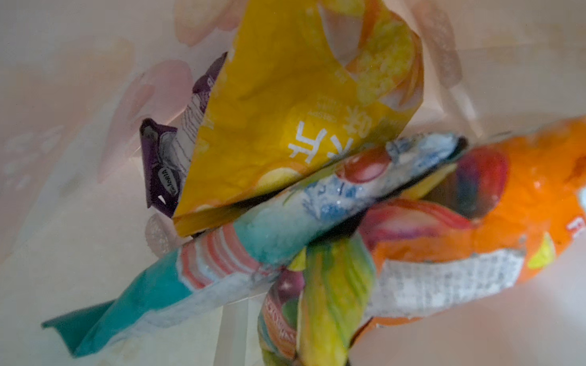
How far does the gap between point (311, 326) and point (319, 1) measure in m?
0.10

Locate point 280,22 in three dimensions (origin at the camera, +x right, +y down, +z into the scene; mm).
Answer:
(-4, -53, 94)

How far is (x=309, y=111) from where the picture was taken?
0.10 metres

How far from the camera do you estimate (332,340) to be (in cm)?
7.5

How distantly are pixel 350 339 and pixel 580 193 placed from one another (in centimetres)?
7.0

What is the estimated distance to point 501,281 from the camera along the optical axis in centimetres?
6.8

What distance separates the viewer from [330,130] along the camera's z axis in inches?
4.03

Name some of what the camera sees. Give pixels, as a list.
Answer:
- teal packet (229, 251)
- yellow packet (303, 82)
- purple packet (165, 161)
- multicoloured packet (332, 297)

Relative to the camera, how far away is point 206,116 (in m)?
0.10

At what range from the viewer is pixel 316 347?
77mm

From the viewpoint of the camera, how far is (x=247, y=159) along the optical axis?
0.11 metres

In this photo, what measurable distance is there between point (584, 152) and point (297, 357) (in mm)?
89

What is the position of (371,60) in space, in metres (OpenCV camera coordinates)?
(0.031, -0.045, 0.101)

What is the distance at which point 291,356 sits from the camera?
0.09m
